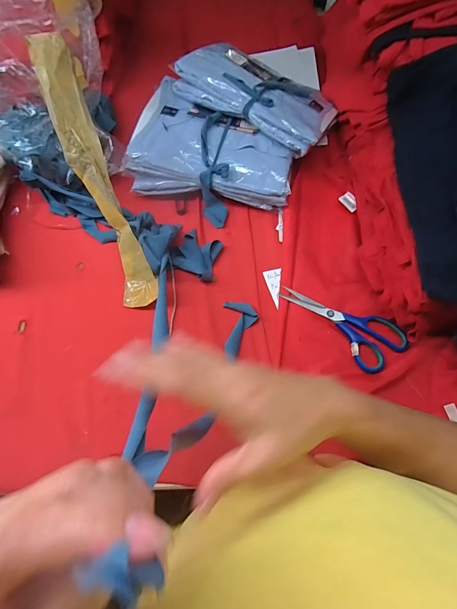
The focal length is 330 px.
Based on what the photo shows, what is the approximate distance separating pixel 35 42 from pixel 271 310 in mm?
460

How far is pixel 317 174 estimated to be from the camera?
1.910ft

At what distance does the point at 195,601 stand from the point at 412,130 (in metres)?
0.613

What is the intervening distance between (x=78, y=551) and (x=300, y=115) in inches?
23.67

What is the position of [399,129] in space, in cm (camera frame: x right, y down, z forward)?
(26.4, -26.9, 50.1)

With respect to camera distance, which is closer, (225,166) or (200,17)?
(225,166)

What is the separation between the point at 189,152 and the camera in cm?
51.0

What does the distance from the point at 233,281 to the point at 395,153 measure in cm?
31.4

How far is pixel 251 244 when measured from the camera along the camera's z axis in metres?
0.529

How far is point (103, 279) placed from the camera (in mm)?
504

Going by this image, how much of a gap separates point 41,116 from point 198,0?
1.861 feet

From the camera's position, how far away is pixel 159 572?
0.339 ft

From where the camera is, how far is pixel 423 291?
1.280 feet

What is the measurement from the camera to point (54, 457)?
41.0 cm

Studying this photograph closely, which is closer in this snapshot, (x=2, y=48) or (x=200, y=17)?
(x=2, y=48)

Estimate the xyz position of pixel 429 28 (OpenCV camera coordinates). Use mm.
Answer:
(287, -396, 466)

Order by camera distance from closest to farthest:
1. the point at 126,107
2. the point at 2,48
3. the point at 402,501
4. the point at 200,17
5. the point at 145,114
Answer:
1. the point at 402,501
2. the point at 2,48
3. the point at 145,114
4. the point at 126,107
5. the point at 200,17

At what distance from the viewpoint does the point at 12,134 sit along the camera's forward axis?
473 mm

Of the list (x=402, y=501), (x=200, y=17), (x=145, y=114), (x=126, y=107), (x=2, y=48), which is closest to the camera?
(x=402, y=501)

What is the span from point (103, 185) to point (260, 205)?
0.790 ft

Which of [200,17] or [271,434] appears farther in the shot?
[200,17]

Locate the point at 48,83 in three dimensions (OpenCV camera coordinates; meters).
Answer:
(-0.230, -0.283, 0.416)

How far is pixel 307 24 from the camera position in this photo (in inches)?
28.63
